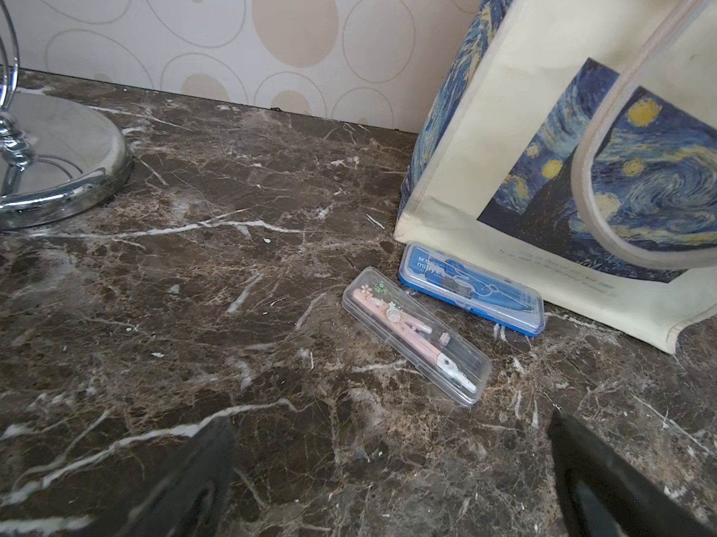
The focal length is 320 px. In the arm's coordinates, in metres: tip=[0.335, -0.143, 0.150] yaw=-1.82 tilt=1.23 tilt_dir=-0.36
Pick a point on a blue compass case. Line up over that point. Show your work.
Blue compass case: at (471, 288)
Going straight down, the gripper lands at: (323, 500)
Gap right in the picture ≈ 0.122 m
Gap up in the picture ≈ 0.165 m
Picture right, in the arm's axes = (cos(yaw), sin(yaw)) = (cos(-1.82), sin(-1.82)) = (-0.247, -0.969)
Picture up, in the arm's axes = (-sin(yaw), cos(yaw)) = (0.969, -0.247)
Move = gap right × picture right + gap up × picture up = 0.122 × (-0.247, -0.969) + 0.165 × (0.969, -0.247) = (0.130, -0.159) m
Target = tip + move = (0.335, -0.143) + (0.130, -0.159) = (0.465, -0.302) m
Length of the move = √(0.130² + (-0.159)²) = 0.205 m
Lined up before the move (within 0.02 m)? 0.205 ≥ 0.02, so no
